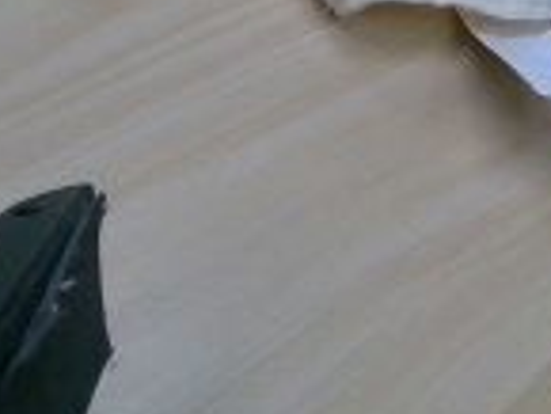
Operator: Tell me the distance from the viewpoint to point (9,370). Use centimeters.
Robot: 7.1 centimeters
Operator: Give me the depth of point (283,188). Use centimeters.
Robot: 19.2 centimeters
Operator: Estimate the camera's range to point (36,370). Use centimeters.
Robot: 7.7 centimeters
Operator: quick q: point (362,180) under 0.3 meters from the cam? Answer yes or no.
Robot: yes
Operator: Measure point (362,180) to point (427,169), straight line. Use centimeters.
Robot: 2.0 centimeters
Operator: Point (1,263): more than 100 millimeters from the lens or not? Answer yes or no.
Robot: no
